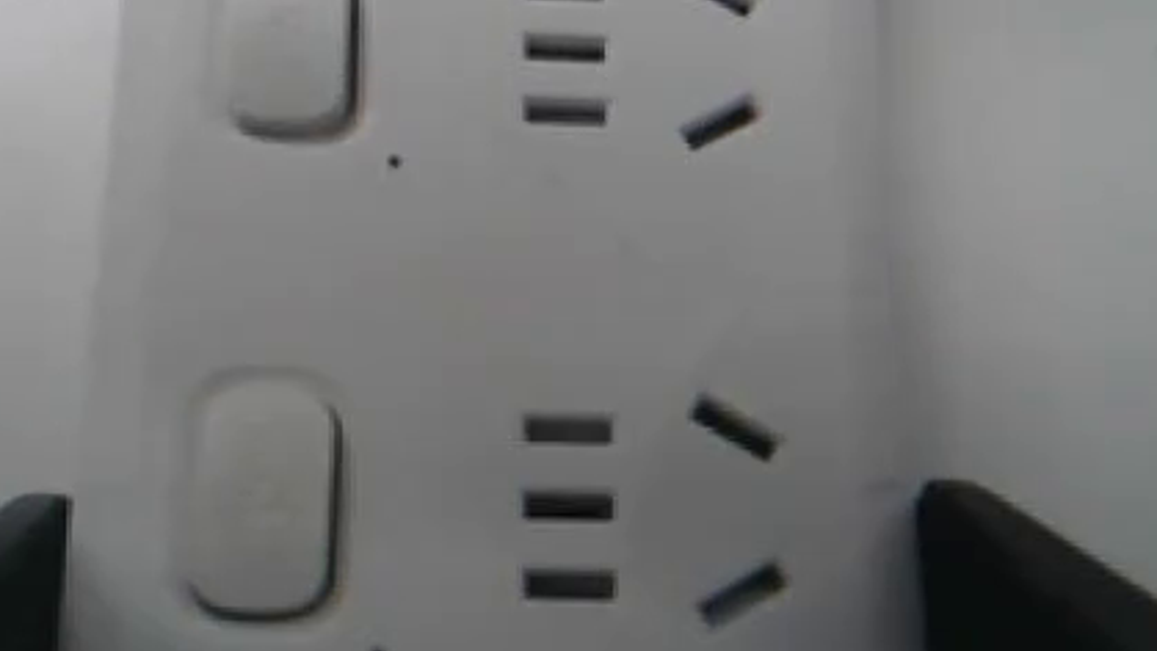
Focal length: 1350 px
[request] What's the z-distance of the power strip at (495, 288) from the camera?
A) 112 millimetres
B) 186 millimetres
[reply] A
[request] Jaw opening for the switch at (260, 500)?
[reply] 11 millimetres
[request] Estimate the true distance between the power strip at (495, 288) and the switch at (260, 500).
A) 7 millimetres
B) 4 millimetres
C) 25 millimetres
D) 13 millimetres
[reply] C
